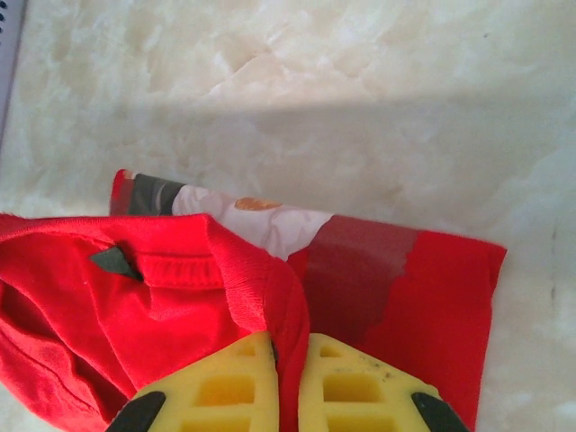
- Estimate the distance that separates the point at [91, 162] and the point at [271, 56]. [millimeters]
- 201 mm
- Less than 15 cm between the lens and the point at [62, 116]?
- no
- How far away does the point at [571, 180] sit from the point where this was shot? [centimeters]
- 14.4 cm
